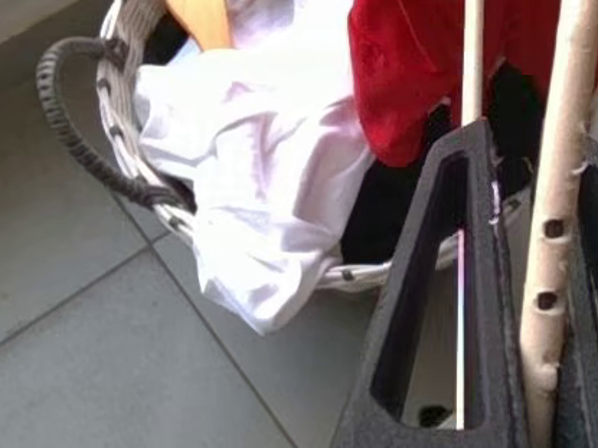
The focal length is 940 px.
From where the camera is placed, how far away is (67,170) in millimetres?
1034

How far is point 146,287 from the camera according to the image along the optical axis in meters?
0.986

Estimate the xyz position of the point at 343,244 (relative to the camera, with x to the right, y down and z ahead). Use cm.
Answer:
(3.5, 1.4, 68.4)

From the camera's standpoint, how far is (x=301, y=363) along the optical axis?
0.948 metres

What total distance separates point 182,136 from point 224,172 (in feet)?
0.164

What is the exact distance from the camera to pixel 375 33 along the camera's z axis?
0.492 m

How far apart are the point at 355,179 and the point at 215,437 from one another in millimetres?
374

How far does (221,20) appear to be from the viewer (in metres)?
0.682

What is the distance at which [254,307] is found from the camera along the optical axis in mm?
610

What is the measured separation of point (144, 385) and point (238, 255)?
371 mm

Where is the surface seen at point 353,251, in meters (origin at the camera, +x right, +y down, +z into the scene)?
(0.043, 0.019, 0.685)

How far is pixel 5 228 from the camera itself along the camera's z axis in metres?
1.016

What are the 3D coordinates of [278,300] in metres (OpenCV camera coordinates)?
(-0.010, 0.047, 0.605)

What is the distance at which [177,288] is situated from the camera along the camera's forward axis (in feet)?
3.224

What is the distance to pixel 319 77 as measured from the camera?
67.1 centimetres
